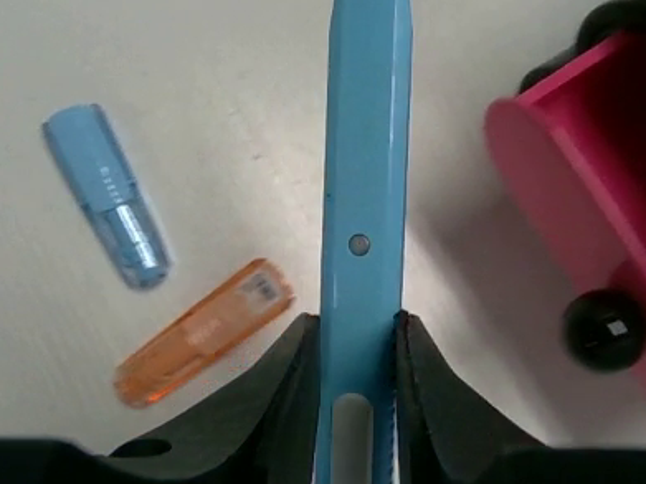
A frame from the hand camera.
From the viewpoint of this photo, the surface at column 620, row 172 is 24.6 cm away.
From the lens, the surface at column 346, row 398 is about 13.9 cm away.
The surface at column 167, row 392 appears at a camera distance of 28.6 cm.
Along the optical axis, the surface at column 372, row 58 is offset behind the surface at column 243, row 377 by 3.6 cm.
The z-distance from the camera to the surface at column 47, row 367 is 28.8 cm.
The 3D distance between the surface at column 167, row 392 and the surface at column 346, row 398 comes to 16.7 cm.
